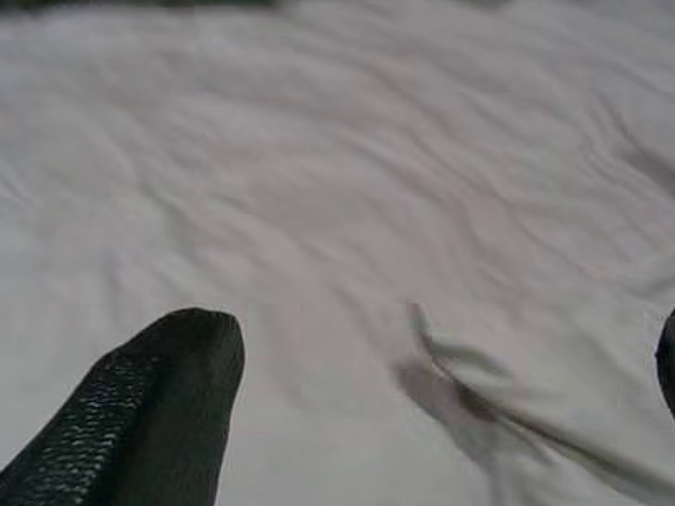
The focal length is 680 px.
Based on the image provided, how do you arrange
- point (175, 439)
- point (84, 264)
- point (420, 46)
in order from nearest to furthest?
point (175, 439) → point (84, 264) → point (420, 46)

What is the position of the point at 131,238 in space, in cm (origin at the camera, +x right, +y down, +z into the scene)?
(-17.9, -1.2, 61.1)

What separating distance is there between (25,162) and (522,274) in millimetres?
539

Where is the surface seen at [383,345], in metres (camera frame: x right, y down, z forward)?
(0.033, 0.065, 0.467)

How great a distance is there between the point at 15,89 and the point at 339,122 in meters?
0.45

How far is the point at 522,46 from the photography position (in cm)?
85.2

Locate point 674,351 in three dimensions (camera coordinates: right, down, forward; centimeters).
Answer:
(5.0, 1.5, 9.5)

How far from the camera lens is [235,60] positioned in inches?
36.32

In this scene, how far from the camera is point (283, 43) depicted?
3.126ft

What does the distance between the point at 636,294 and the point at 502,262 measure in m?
0.12

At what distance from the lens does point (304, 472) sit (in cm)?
39.1

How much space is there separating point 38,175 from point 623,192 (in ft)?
1.89

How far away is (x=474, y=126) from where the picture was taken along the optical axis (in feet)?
2.34

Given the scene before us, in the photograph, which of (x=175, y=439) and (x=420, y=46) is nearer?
(x=175, y=439)

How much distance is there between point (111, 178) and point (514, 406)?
50.2 cm

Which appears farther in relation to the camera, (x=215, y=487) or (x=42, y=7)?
(x=42, y=7)

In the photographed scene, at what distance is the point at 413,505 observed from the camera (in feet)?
1.20

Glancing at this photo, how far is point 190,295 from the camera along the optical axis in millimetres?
538

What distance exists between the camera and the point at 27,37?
1.04 meters

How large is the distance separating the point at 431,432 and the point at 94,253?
0.35 m

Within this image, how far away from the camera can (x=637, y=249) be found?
0.51m

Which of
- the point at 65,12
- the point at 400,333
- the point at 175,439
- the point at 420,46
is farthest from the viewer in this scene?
the point at 65,12

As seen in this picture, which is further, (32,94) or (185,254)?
(32,94)
